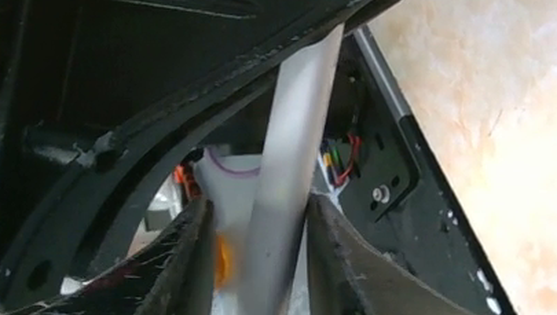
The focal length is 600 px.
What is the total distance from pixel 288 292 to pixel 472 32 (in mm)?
290

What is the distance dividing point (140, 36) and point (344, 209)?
0.397 meters

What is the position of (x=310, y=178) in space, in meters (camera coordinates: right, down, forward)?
(0.007, 0.005, 0.137)

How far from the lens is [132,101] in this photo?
0.134m

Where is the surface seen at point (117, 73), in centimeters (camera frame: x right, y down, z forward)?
(-3.7, -1.9, 13.5)

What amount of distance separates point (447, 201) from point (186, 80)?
31.3cm

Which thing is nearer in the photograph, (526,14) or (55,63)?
(55,63)

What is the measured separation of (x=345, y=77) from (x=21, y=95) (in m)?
0.381

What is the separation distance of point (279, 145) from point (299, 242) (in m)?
0.023

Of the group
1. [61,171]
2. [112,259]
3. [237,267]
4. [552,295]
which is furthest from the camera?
[237,267]

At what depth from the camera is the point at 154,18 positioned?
133 millimetres

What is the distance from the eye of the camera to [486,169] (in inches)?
14.75

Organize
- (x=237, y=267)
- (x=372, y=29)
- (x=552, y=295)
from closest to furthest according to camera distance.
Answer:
(x=552, y=295) → (x=372, y=29) → (x=237, y=267)

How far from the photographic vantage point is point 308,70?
0.135 m

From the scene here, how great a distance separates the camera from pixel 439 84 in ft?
1.336

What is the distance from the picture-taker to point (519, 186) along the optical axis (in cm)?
35.2

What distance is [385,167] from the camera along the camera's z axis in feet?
1.501

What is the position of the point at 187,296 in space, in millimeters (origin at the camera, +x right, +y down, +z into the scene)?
(-14, 21, 93)

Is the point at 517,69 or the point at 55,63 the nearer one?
the point at 55,63

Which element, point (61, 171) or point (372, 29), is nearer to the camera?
point (61, 171)

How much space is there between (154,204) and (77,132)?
0.819 metres

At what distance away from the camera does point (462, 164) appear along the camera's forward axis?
1.289 feet

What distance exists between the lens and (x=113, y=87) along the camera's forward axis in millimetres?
135
